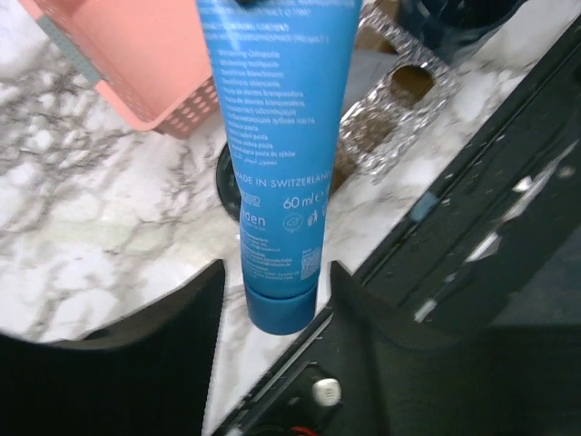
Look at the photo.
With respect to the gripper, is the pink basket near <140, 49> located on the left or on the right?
Left
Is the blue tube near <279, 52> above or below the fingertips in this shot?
Above
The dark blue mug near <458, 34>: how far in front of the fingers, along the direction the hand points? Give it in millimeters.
198 mm
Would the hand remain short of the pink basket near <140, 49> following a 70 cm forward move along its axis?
No
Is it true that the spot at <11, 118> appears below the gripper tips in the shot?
No
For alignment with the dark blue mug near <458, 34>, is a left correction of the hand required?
No
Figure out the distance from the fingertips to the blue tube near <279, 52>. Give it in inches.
3.5 in
